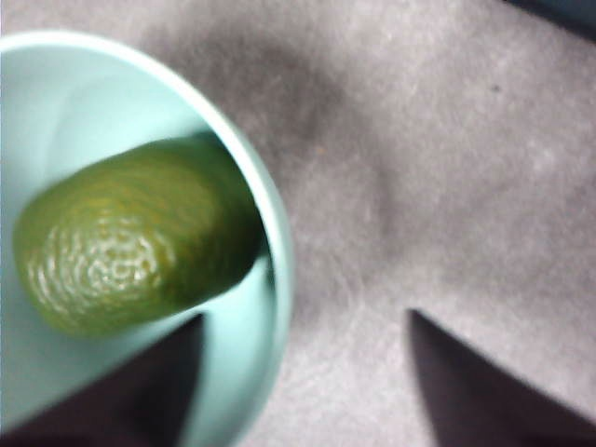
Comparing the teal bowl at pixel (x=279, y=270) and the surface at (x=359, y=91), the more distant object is the surface at (x=359, y=91).
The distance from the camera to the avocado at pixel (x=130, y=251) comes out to 0.099m.
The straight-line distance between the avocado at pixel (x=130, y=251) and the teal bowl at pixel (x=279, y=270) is 0.036m.
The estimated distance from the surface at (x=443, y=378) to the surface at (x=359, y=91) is 0.091m.
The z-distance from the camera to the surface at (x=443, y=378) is 0.091m.
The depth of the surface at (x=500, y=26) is 0.127m.
